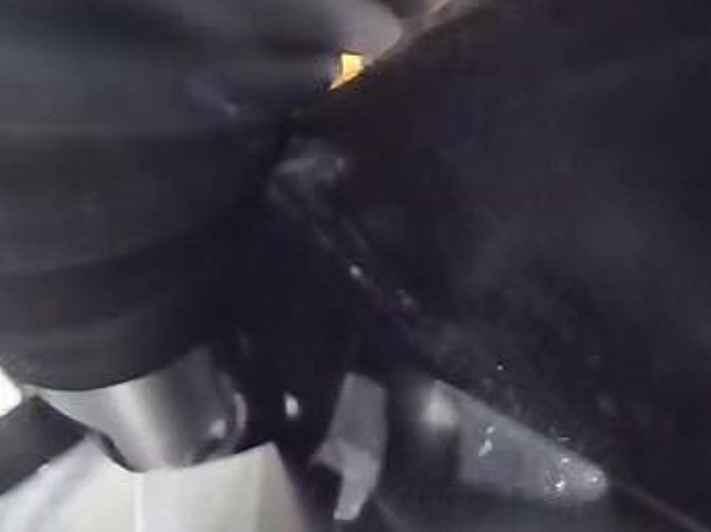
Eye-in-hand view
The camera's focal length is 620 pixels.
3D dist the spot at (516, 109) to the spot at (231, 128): 3.9 centimetres
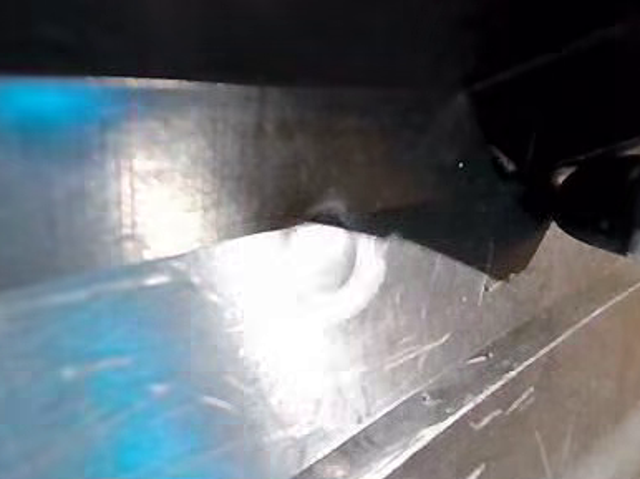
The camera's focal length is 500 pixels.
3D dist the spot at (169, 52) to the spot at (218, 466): 5.1 centimetres
